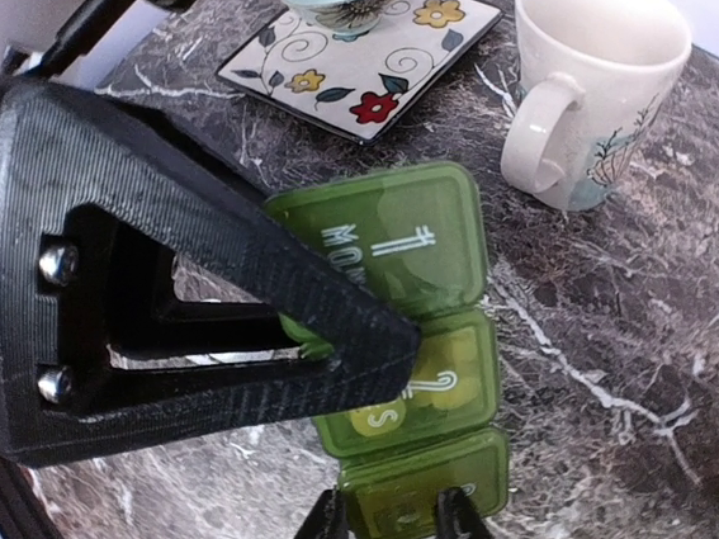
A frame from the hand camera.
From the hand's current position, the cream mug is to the right.
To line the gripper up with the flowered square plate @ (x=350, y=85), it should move 36mm to the left and 94mm up.
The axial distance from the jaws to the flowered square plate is 319mm.
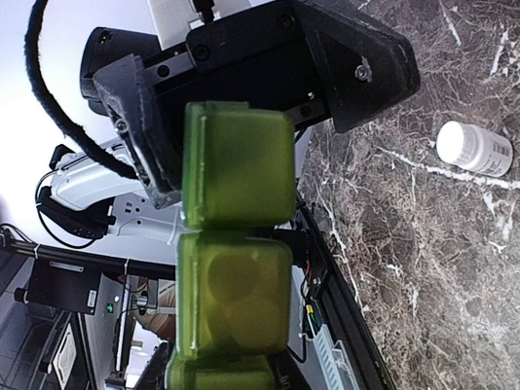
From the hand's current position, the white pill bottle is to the right.
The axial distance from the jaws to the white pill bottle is 107mm.
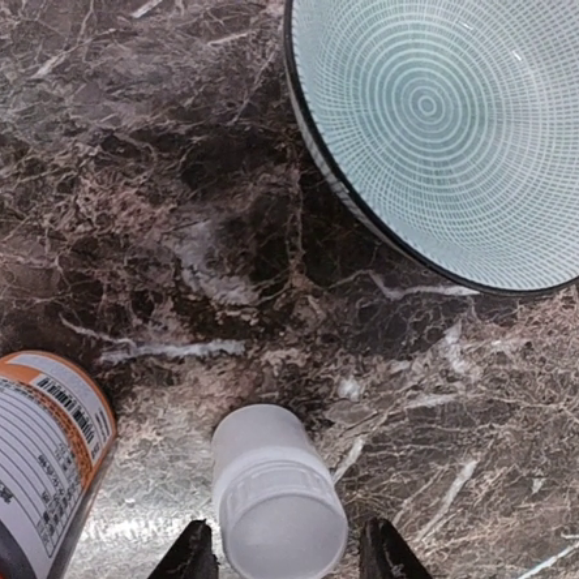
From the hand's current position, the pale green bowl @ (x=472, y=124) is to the right.
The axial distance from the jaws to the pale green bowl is 81mm.
